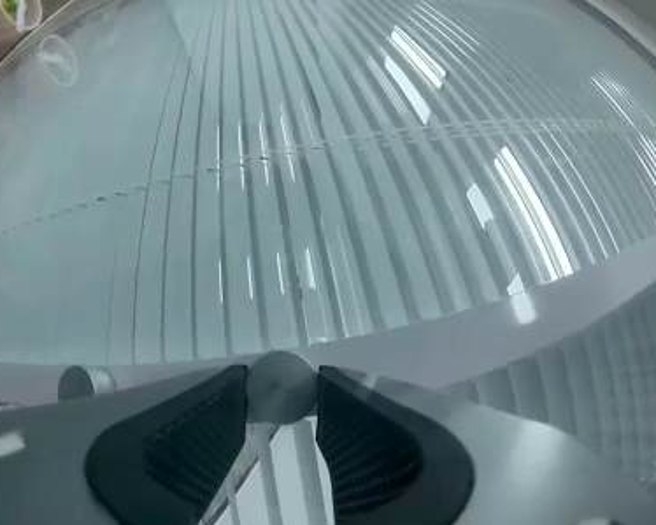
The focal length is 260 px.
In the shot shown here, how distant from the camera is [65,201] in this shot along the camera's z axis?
0.182 meters

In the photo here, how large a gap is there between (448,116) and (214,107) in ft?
0.735

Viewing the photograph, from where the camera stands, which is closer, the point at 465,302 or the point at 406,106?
the point at 465,302

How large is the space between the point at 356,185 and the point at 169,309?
0.157 meters

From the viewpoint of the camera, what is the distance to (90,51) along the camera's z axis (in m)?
0.310

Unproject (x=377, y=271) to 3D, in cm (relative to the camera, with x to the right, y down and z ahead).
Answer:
(3.1, 0.5, 16.5)

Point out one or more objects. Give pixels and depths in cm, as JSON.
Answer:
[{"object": "small round silver knob", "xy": [283, 385], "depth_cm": 10.1}]

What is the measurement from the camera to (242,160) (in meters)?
0.198

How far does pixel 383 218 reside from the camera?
178 millimetres

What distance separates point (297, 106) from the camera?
0.221m

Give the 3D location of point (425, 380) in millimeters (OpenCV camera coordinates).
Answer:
(46, 54, 117)

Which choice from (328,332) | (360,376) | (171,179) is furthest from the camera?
(171,179)

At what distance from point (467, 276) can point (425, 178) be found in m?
0.077

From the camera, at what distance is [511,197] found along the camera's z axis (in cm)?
18.4

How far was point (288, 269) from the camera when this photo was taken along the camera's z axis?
16.5 cm

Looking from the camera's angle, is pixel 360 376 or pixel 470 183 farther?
pixel 470 183

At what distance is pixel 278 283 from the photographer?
0.532 ft

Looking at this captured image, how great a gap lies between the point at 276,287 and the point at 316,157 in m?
0.107
